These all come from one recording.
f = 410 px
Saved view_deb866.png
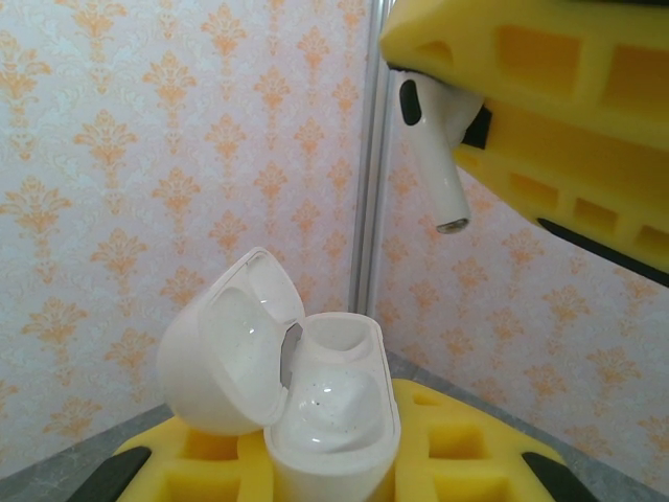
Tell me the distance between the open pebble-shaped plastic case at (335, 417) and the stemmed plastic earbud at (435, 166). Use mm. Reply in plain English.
distance from the open pebble-shaped plastic case at (335, 417) to the stemmed plastic earbud at (435, 166) is roughly 44 mm

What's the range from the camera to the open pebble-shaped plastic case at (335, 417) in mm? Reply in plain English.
The camera's distance to the open pebble-shaped plastic case at (335, 417) comes out to 68 mm.

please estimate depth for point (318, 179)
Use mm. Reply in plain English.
Relative to the camera, point (318, 179) sits at a depth of 651 mm.

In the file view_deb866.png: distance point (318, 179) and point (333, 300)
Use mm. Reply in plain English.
Measured point to point, point (318, 179) and point (333, 300) are 236 mm apart.

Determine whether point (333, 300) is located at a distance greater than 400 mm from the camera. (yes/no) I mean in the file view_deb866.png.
Yes.

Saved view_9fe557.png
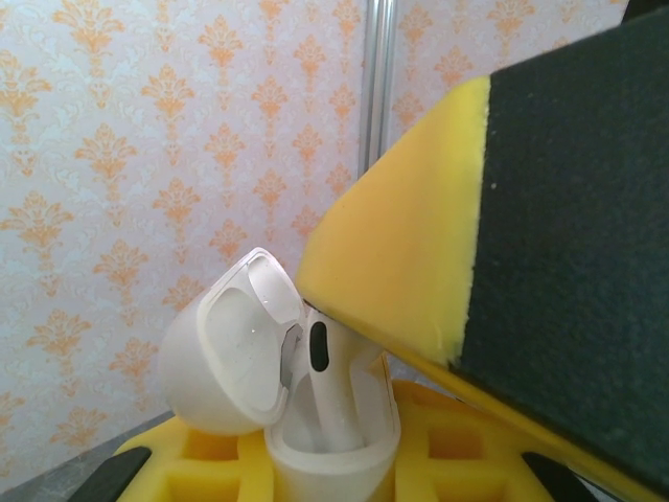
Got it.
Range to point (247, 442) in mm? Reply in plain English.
The z-distance from the camera to point (247, 442) is 65 mm.

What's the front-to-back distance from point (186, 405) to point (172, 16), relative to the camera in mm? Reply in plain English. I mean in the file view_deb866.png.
Depth-wise, point (172, 16) exceeds point (186, 405) by 371 mm.

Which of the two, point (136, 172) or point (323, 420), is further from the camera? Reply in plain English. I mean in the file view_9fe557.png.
Of the two, point (136, 172) and point (323, 420), the farther is point (136, 172).

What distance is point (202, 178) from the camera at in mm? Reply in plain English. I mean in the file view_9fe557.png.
Measured from the camera, point (202, 178) is 511 mm away.

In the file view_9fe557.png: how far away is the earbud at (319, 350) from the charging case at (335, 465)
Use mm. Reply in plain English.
The charging case at (335, 465) and the earbud at (319, 350) are 17 mm apart.

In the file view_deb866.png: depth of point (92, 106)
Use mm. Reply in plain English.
Point (92, 106) is at a depth of 402 mm.

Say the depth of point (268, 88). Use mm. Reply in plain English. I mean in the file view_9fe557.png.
The distance between the lens and point (268, 88) is 545 mm.

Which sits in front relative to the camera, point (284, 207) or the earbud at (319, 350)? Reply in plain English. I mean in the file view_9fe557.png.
Of point (284, 207) and the earbud at (319, 350), the lower depth value goes to the earbud at (319, 350).

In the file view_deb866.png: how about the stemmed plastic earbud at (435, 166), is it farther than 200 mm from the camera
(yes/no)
No.

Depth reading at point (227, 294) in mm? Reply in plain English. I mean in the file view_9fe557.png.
Point (227, 294) lies at roughly 73 mm from the camera.

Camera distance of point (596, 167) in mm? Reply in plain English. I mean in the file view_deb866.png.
The camera sees point (596, 167) at a depth of 65 mm.

